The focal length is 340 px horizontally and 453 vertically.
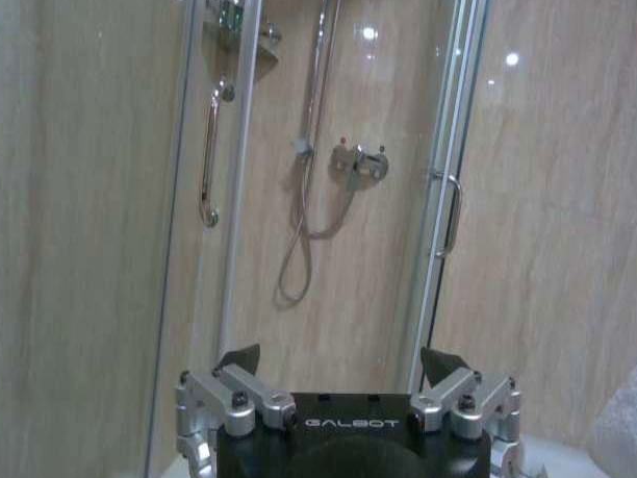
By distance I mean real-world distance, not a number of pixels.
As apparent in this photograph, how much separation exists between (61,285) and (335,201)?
2.847ft

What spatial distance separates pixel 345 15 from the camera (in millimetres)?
1294

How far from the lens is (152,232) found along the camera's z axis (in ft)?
3.56

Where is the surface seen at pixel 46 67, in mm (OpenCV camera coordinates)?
(-541, -256, 691)

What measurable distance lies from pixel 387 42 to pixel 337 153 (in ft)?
1.20

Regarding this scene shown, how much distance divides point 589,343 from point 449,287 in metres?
0.52

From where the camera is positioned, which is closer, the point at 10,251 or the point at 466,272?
the point at 10,251

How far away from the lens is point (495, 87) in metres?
1.23

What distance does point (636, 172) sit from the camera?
1167 mm

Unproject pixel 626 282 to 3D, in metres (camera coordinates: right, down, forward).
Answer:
(1.099, 0.117, 1.187)

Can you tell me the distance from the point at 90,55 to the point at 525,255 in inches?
55.14

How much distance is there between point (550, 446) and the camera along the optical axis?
3.829 feet

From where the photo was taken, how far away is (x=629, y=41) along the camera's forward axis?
1147 mm

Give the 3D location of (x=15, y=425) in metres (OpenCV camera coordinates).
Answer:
(-0.633, 0.292, 0.724)

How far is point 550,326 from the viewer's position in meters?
1.23

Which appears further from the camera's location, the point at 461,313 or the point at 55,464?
the point at 461,313

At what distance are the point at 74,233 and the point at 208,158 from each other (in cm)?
60.5

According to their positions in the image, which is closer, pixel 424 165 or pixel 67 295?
pixel 67 295

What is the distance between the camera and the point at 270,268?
137.2 centimetres

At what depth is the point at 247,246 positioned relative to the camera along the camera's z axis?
1377 mm

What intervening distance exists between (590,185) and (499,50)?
0.49m
